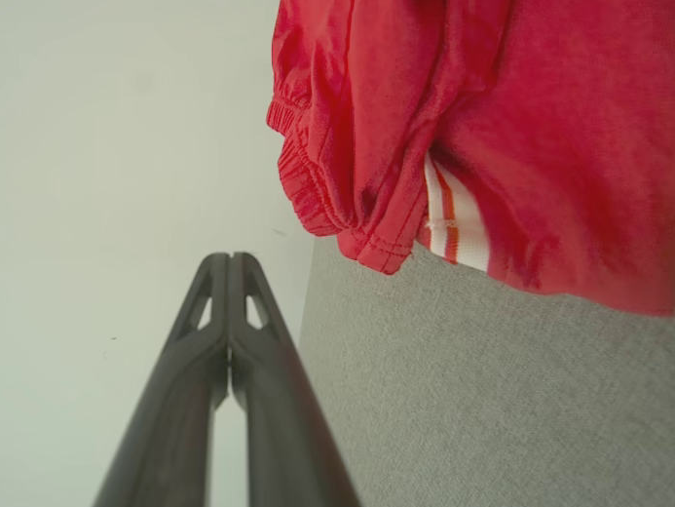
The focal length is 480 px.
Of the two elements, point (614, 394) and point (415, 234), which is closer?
point (614, 394)

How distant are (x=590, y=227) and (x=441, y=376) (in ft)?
0.37

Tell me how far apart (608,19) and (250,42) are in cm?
44.9

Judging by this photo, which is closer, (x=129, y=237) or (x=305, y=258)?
(x=129, y=237)

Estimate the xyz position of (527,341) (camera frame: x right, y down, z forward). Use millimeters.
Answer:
(65, 30, 183)

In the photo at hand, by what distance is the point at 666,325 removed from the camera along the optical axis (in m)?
0.14

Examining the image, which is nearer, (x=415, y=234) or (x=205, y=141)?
(x=415, y=234)

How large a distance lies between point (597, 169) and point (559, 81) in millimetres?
27

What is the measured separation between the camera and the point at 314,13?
0.22m

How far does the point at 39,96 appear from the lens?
47.5 cm

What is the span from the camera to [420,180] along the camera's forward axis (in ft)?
0.60

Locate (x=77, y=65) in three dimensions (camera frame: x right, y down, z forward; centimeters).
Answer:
(-28.5, -20.7, 47.1)

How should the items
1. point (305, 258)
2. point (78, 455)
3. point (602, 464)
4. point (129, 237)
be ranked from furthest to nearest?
1. point (78, 455)
2. point (305, 258)
3. point (129, 237)
4. point (602, 464)

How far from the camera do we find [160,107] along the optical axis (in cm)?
51.8

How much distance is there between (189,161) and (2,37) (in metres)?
0.24

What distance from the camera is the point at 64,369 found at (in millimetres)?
667

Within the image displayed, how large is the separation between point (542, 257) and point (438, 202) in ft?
0.12

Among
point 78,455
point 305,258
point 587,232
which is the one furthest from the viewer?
point 78,455

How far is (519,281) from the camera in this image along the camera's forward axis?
0.15 metres

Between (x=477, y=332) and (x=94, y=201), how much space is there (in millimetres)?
506

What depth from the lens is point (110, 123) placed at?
20.14 inches

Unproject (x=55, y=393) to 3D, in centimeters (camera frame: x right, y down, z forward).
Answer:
(-43.2, 21.9, 68.5)

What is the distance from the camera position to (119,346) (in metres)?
0.67
